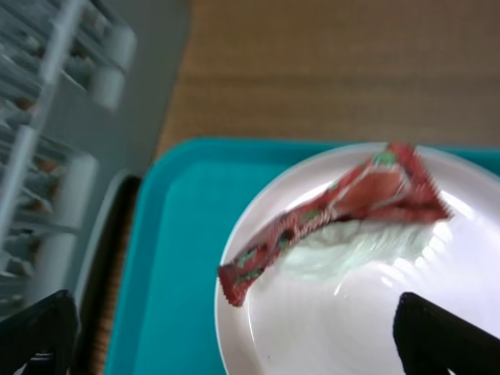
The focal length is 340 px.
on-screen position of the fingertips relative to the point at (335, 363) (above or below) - above
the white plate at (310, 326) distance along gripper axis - 8 cm
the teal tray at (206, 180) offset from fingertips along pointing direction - 16 cm
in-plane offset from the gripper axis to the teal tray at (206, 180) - 2 cm left, then 3 cm down
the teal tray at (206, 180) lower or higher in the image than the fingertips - higher
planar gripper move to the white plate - 5 cm right, then 9 cm down
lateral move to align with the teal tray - 2 cm left
